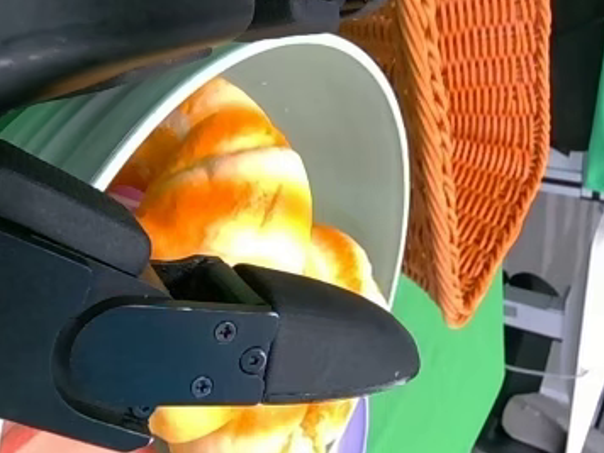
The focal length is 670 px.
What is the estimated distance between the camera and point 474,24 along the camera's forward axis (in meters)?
0.45

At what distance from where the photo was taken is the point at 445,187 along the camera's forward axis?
343 millimetres

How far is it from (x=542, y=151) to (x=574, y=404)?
3.109ft

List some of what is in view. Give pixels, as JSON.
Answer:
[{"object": "bowl", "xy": [370, 143]}]

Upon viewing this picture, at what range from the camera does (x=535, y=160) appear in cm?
50.3

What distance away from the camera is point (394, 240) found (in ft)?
0.96

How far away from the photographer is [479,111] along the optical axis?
490 mm

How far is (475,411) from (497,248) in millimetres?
390

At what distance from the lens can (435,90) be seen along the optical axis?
0.31 m

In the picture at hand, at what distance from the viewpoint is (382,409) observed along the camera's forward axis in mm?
552

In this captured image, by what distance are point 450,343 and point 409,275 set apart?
0.26 meters

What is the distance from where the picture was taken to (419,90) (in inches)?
12.02

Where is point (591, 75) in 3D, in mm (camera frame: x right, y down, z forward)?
(390, -204, 904)

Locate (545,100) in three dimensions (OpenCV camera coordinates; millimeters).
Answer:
(173, -90, 478)
